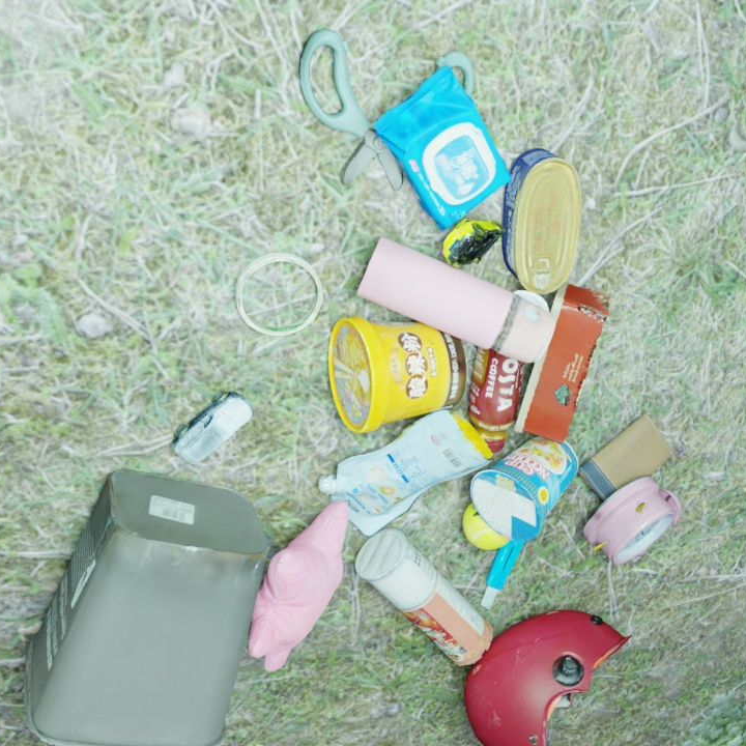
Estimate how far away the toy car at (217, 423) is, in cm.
98.5
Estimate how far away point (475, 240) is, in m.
0.954
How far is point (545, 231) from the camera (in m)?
0.980
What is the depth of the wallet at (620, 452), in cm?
122.2
